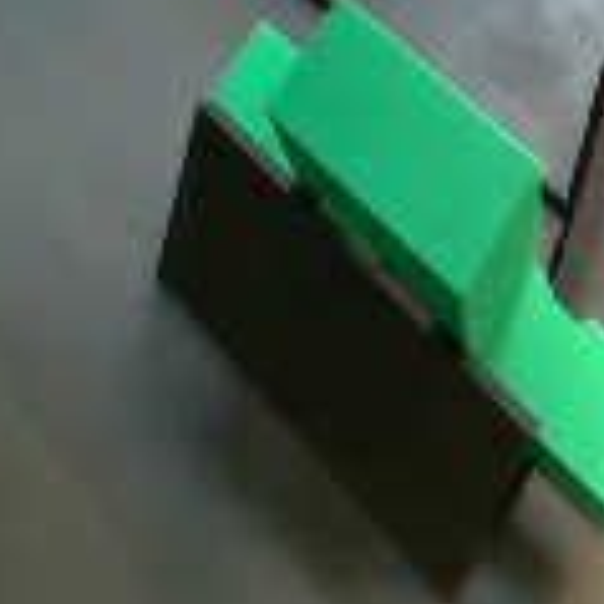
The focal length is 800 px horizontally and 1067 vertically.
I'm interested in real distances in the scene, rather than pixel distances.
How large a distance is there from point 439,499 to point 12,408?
112 mm

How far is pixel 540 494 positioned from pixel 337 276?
100mm

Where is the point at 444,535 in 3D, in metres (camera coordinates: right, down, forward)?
(0.039, 0.047, 0.215)

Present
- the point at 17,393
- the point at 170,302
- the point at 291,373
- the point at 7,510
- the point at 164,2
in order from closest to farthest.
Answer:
the point at 7,510 < the point at 17,393 < the point at 291,373 < the point at 170,302 < the point at 164,2

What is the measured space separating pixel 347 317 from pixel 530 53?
0.887 feet

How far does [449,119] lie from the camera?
7.22 inches

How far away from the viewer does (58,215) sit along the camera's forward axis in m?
0.26

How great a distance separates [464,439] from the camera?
205 millimetres

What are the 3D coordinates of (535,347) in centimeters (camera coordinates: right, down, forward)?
(6.6, 1.0, 22.2)

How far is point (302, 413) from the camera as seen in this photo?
0.24 metres

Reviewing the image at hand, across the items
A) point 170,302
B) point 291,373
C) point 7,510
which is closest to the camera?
point 7,510

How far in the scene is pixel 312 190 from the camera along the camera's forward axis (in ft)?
0.73

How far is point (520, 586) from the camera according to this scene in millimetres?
234

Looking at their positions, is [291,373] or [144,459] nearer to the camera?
[144,459]

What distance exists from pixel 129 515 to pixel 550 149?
301mm

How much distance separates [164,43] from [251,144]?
0.16m

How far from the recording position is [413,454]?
215 mm

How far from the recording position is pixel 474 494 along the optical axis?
207 millimetres

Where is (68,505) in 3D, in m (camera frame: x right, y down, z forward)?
(-0.055, 0.036, 0.195)

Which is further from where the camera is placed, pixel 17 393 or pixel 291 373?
pixel 291 373

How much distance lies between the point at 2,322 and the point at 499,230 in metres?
0.14

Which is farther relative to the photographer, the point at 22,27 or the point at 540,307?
the point at 22,27

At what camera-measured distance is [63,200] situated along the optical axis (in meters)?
0.27
